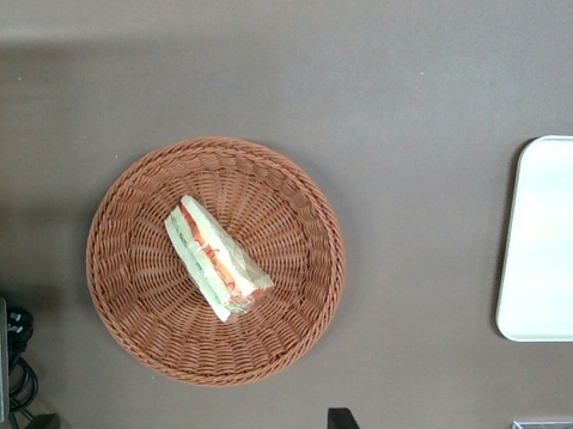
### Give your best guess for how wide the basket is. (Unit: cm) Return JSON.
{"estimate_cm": 29.0}

